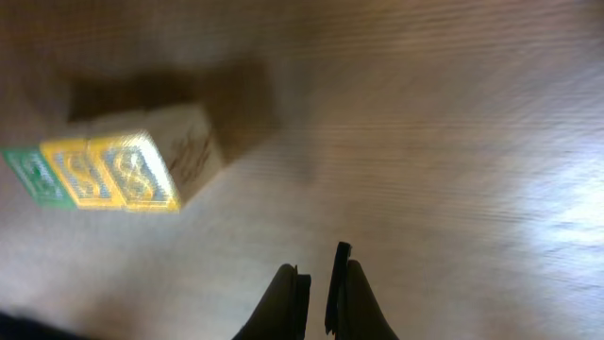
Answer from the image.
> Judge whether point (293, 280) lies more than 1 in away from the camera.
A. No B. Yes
B
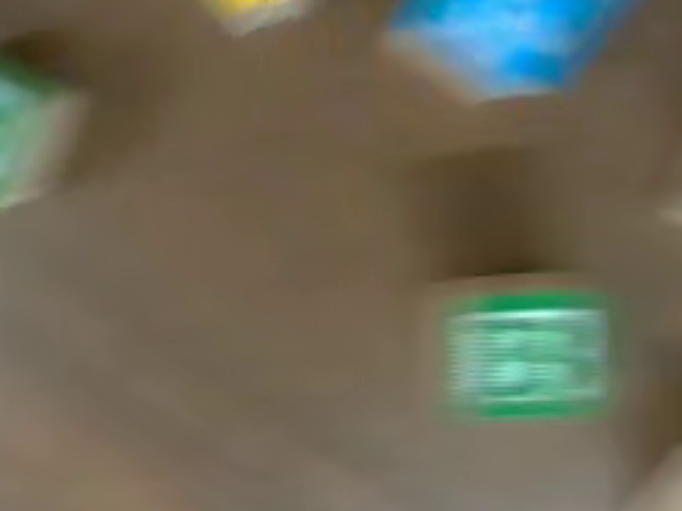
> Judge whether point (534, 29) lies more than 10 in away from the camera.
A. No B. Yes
A
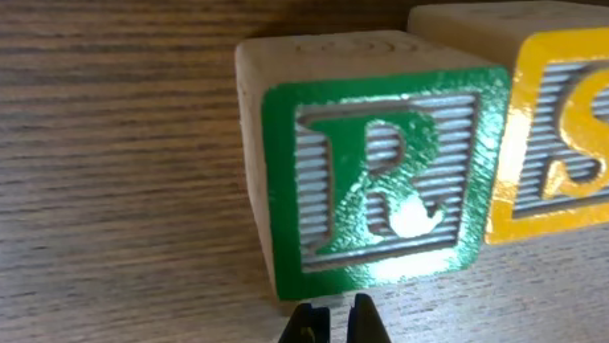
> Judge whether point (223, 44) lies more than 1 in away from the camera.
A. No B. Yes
B
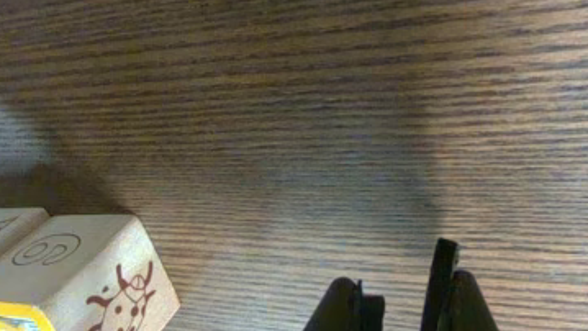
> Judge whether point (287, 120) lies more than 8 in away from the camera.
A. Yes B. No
B
